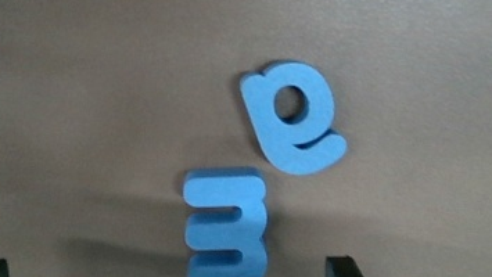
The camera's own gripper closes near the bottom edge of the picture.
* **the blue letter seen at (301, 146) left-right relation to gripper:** right
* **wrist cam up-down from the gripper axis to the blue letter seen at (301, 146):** up by 3.9 cm
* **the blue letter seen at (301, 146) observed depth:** 15.6 cm
